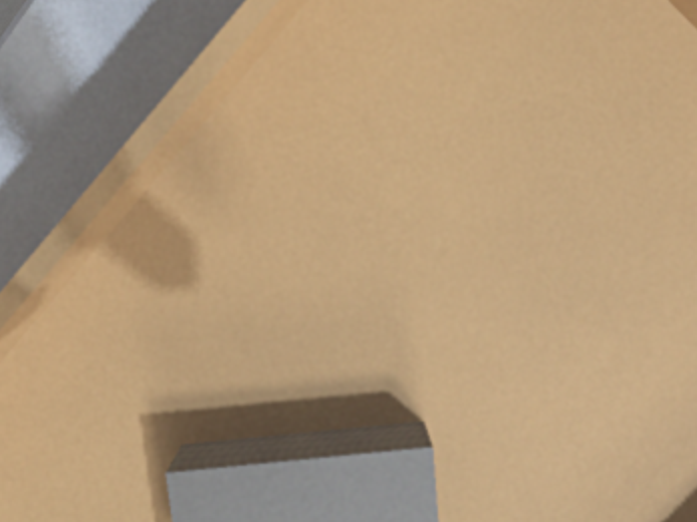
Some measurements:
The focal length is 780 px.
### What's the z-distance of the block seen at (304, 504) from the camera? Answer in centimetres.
About 15.5 centimetres from the camera.

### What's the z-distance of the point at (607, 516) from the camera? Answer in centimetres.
About 17.3 centimetres from the camera.

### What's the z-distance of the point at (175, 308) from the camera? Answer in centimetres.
About 16.6 centimetres from the camera.

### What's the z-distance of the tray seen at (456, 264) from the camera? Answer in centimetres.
About 16.5 centimetres from the camera.

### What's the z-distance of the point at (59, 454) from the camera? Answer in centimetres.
About 16.9 centimetres from the camera.

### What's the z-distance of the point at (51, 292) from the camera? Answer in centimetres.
About 15.7 centimetres from the camera.

